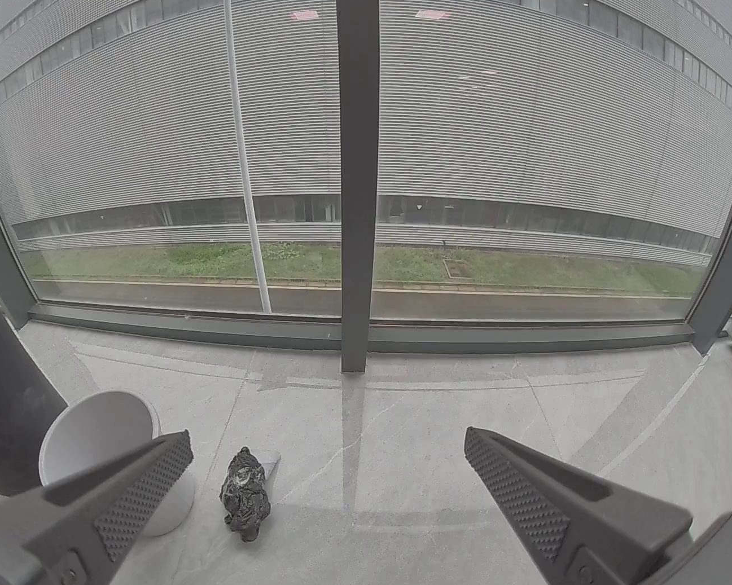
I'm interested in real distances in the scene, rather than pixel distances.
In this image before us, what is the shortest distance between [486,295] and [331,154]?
1.865 ft

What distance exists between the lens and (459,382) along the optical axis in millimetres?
748

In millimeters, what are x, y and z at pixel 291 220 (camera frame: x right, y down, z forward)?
(-181, -179, 692)

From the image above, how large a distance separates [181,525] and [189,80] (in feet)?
3.10

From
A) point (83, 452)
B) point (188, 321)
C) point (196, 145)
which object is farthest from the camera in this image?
point (188, 321)

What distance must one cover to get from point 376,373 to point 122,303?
3.033 feet

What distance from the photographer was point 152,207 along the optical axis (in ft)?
2.13

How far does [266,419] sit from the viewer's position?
2.073ft

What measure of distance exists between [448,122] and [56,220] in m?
1.23

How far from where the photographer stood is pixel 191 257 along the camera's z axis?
0.74m

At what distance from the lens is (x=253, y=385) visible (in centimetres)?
71.0

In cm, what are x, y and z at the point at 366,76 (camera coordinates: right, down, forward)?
(1.0, -33.9, 39.8)

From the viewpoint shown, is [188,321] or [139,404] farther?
[188,321]

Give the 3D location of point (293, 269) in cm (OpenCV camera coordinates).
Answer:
(-19.5, -6.2, 77.4)

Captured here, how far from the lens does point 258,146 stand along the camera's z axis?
58.7 cm

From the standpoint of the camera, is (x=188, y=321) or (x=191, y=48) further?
(x=188, y=321)

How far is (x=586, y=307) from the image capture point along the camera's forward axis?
853 mm

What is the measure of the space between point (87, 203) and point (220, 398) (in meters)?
0.72

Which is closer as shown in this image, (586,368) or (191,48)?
(191,48)

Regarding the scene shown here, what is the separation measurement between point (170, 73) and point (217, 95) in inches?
5.40

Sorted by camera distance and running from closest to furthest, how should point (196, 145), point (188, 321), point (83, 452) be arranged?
point (83, 452)
point (196, 145)
point (188, 321)

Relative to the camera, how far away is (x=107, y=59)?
418 millimetres

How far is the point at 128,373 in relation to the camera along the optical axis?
0.68 meters
